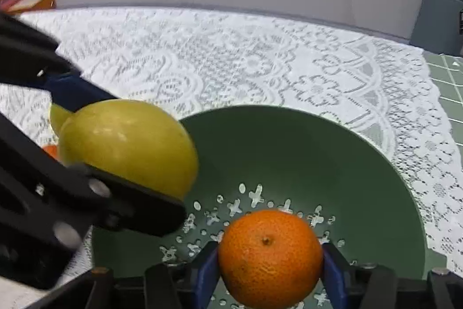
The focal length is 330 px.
Q1. To correct an aim that landed on the orange @ column 270, row 259 when the pear was the target, which way in the image should it move, right or left?
A1. left

Q2. If the robot kept only the left half of the image, would the pear still be visible?
A2. yes

Q3. In top-left-origin pixel coordinates, would checking whether the y of the pear exceeds the y of the orange @ column 270, row 259 return true?
A3. no

